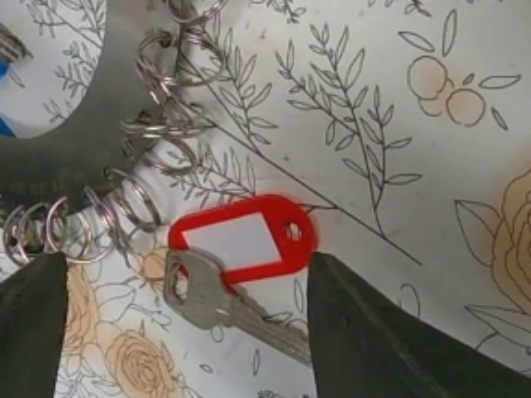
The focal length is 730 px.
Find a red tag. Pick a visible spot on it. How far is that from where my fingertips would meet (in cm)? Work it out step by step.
Where the fingertips would meet: pixel (184, 268), depth ≈ 14.9 cm
Red tag: pixel (267, 230), depth ≈ 19.1 cm
Ahead = object depth - fingertip depth = 19.1 - 14.9 = 4.2 cm
Right of the fingertips ≈ 2.1 cm
Down from the fingertips ≈ -0.5 cm
Straight-line distance = √(ahead² + right² + down²) = √(4.2² + 2.1² + (-0.5)²) = 4.7 cm
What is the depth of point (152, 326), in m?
0.230
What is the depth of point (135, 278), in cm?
22.9
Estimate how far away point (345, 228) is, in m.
0.181
